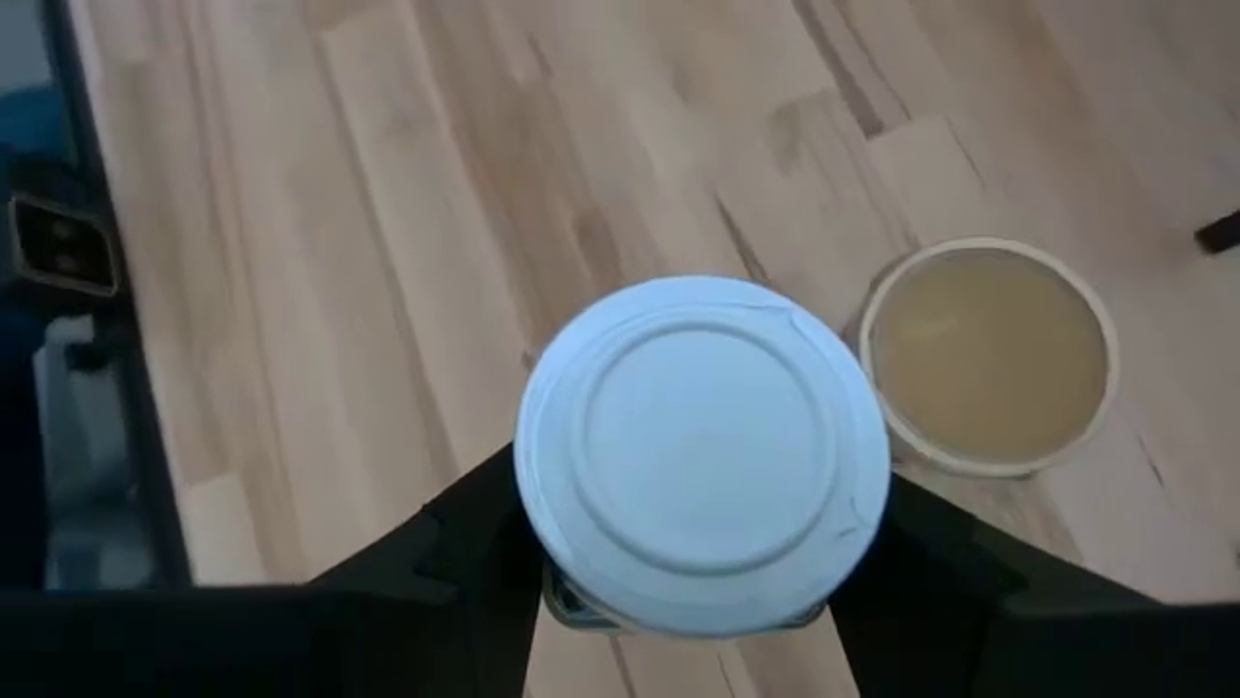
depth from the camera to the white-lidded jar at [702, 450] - 7.3 cm
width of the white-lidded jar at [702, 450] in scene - 4.4 cm
